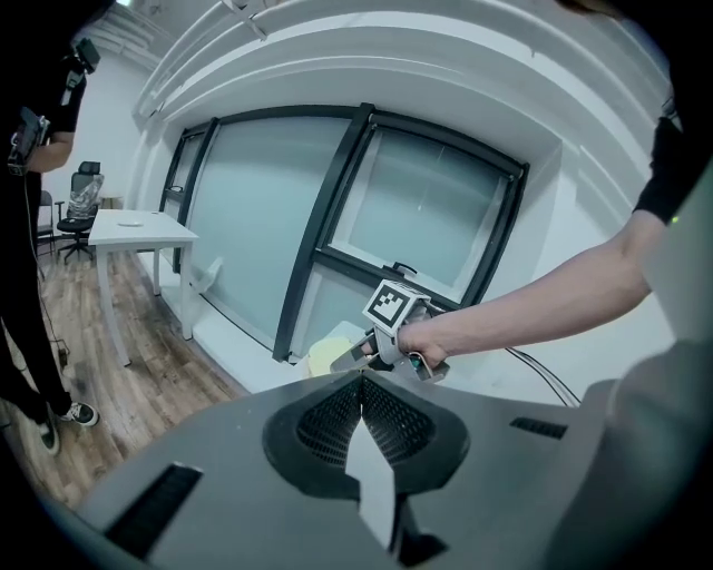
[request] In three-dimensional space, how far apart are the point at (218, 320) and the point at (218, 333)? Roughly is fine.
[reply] About 6in.
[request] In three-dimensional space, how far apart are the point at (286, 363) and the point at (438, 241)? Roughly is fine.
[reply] About 49in.
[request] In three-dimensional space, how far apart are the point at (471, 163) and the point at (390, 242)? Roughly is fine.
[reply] About 24in.
